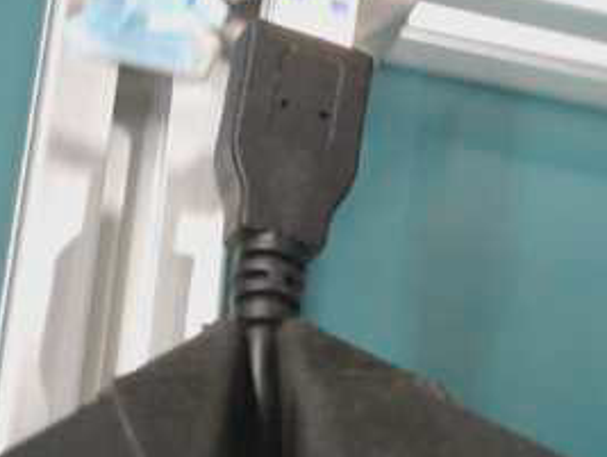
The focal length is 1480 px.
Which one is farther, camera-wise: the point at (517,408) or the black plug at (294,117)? the point at (517,408)
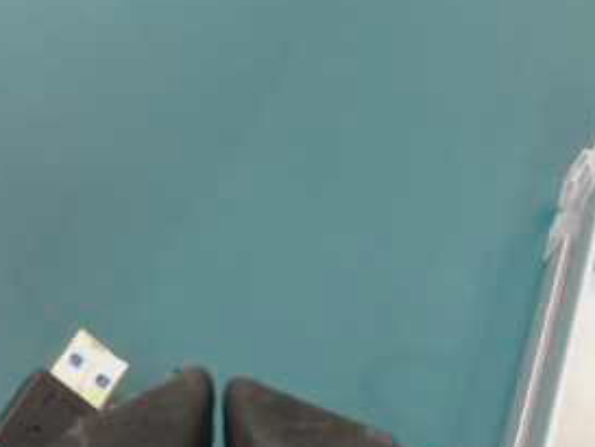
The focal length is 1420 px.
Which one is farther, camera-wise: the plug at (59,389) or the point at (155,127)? the point at (155,127)
